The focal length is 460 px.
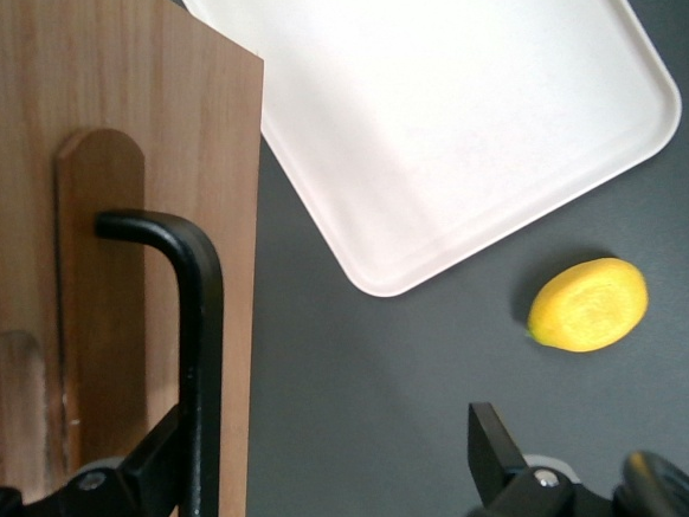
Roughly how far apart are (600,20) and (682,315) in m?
0.222

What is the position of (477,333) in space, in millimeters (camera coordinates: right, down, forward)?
(109, 61, 371)

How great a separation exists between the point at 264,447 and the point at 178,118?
36.7 cm

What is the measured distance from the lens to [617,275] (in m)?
0.304

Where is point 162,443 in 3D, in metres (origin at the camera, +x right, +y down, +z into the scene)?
(-0.047, 0.048, 0.118)

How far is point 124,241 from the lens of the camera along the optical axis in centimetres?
12.9

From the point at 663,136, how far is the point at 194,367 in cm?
34.2

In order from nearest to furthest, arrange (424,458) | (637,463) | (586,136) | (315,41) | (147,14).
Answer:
(637,463)
(147,14)
(586,136)
(315,41)
(424,458)

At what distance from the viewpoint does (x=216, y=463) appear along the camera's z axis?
13.1 cm

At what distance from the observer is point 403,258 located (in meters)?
0.373

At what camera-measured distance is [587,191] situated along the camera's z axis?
12.82 inches

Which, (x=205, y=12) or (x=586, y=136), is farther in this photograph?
(x=205, y=12)

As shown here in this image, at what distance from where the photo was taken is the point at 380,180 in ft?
1.206

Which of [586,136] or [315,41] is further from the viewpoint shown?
[315,41]

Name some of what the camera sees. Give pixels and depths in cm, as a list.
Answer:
- black bar handle [199,348]: 12.2 cm

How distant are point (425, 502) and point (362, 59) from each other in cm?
38.6

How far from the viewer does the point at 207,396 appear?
0.126 meters

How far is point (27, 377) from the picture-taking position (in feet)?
0.392
